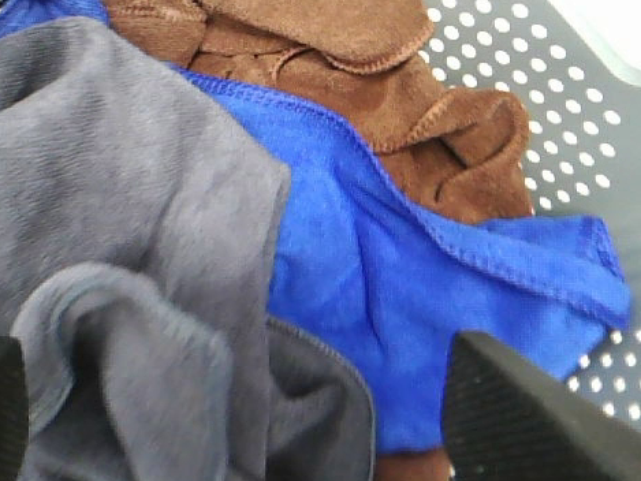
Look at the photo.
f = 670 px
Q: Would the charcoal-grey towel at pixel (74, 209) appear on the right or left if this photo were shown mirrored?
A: Right
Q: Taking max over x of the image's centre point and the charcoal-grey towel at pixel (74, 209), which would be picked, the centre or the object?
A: The centre
